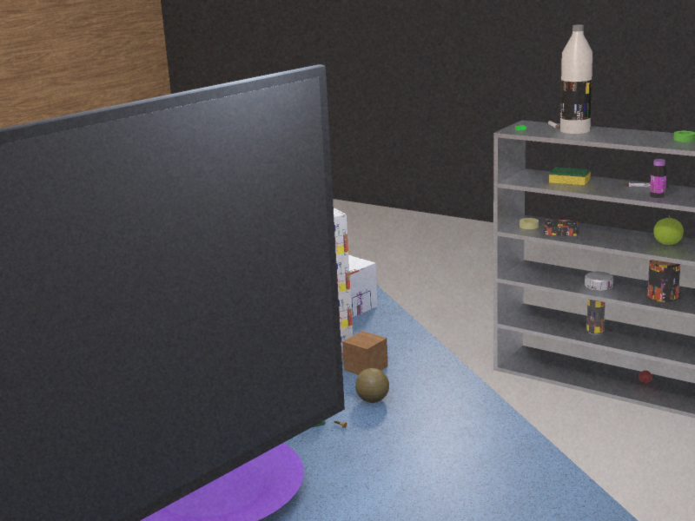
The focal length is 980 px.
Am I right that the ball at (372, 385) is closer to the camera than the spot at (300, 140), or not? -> no
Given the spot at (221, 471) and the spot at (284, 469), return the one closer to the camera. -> the spot at (221, 471)
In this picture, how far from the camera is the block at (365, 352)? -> roughly 50.5 inches
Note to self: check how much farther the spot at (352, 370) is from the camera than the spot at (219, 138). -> roughly 20.9 inches
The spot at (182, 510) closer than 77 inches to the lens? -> yes
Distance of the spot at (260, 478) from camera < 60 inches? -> yes
